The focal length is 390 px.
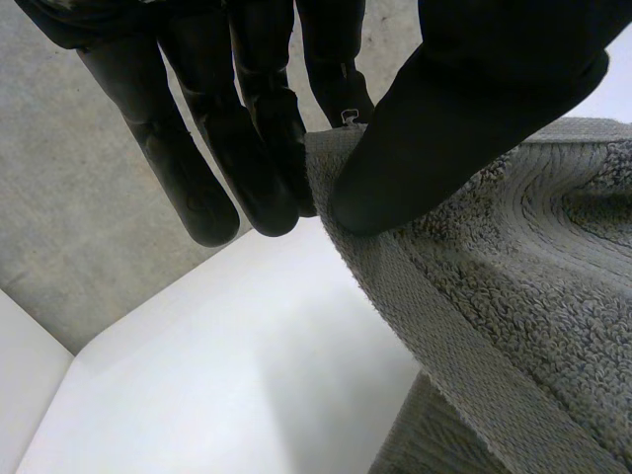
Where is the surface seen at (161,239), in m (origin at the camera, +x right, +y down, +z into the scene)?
(-0.242, -0.001, 0.603)

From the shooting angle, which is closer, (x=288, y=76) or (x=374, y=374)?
(x=374, y=374)

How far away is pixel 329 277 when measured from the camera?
36.2 cm

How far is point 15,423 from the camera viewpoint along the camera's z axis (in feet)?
1.392

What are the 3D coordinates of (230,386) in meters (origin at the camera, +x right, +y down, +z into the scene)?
(-0.067, 0.113, 0.299)

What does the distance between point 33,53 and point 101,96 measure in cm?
8.7

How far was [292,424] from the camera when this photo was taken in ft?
0.767

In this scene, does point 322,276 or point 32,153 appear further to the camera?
point 32,153

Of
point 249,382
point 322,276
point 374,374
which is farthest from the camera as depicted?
point 322,276

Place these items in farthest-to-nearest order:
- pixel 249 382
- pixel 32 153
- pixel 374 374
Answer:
pixel 32 153 > pixel 249 382 > pixel 374 374

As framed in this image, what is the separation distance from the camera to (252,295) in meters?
0.417

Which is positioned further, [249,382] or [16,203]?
[16,203]

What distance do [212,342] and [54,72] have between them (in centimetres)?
42.5

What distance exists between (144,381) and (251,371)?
0.499 feet

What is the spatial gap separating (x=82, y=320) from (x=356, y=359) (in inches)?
20.67

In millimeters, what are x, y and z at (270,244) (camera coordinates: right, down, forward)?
(-64, 6, 529)

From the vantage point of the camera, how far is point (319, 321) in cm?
30.8

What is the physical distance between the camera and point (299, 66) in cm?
59.9

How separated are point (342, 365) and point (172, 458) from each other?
136 millimetres

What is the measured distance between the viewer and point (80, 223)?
0.563 meters

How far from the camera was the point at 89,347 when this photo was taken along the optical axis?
1.912 ft

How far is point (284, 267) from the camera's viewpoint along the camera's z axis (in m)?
0.437

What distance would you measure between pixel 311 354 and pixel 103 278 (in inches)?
17.76
